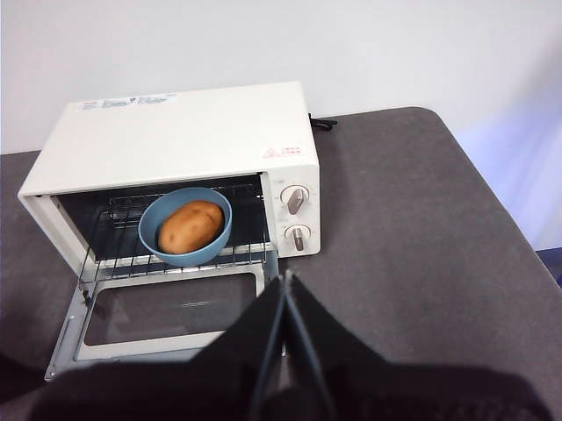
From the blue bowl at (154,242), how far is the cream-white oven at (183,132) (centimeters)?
It comes to 15.2 centimeters.
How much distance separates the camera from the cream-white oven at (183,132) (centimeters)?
Close to 53.1 centimeters.
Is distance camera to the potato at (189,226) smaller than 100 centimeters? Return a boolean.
true
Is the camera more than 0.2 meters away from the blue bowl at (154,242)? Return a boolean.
true
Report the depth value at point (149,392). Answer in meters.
About 0.052 meters.
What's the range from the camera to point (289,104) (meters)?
Roughly 0.566 meters.
